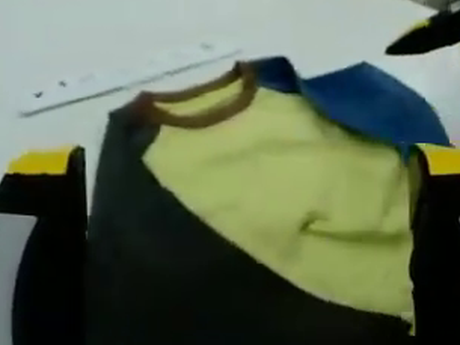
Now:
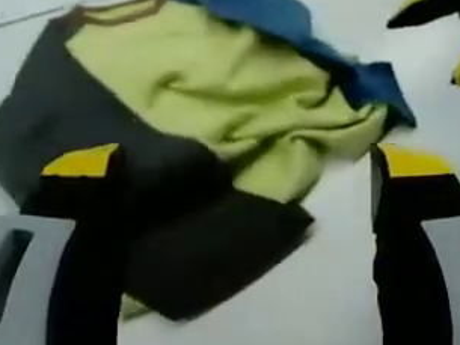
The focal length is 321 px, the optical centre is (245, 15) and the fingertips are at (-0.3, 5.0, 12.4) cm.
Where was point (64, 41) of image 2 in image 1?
[139, 154]
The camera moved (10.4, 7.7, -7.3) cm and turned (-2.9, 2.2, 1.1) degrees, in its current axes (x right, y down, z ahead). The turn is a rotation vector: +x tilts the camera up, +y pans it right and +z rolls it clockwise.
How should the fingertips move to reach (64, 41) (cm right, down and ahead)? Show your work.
In image 1: (139, 154)
Lens distortion: too large to triangulate
Estimated depth ≈ 30.9 cm
Right of the camera ≈ -19.8 cm
Down from the camera ≈ 2.8 cm
Offset = (right, down, depth) - fingertips = (-19.8, 2.8, 30.9) - (-0.3, 5.0, 12.4) = (-19.5, -2.2, 18.5) cm
Between the fingers? no
